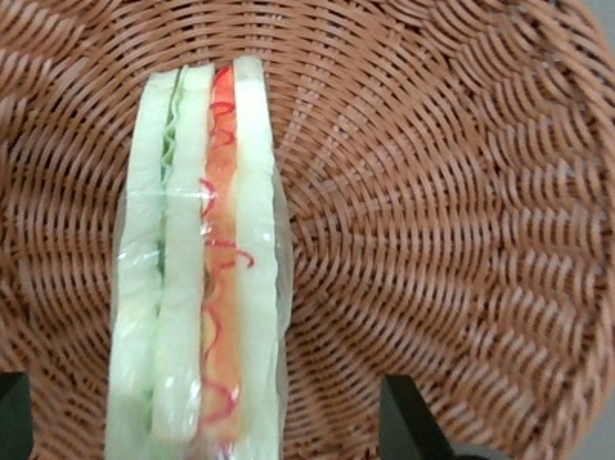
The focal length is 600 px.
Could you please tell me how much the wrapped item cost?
Can't tell from the photo.
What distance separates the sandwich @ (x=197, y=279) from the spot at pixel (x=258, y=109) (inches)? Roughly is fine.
approx. 3 in
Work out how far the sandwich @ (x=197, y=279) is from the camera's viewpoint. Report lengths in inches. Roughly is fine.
approx. 7 in
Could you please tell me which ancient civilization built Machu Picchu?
The Inca civilization.
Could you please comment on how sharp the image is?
Slightly soft and grainy.
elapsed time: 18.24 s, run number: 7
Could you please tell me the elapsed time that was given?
The elapsed time given is 18.24 s.
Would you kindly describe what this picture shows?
A sandwich in clear plastic wrapping, with green and orange-red filling, lies in a round brown wicker basket, with dark gripper tips at the bottom edge.
